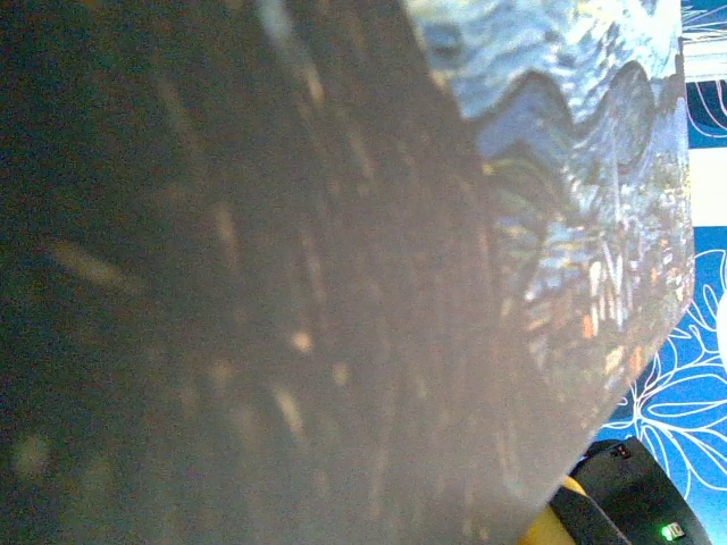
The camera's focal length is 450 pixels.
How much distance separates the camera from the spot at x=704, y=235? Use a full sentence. The camera sees the spot at x=704, y=235 at a depth of 61.2 centimetres.
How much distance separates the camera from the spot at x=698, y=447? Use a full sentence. The camera sees the spot at x=698, y=447 at a depth of 56.9 centimetres.
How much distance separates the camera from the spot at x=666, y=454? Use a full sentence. The camera sees the spot at x=666, y=454 at a depth of 57.2 centimetres.
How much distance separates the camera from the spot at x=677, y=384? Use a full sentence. The camera sees the spot at x=677, y=384 at a depth of 58.7 centimetres.
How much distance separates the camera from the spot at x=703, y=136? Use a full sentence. The camera sees the spot at x=703, y=136 at a depth of 63.0 centimetres.
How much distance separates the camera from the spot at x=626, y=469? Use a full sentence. The camera sees the spot at x=626, y=469 at a depth of 23.3 centimetres.
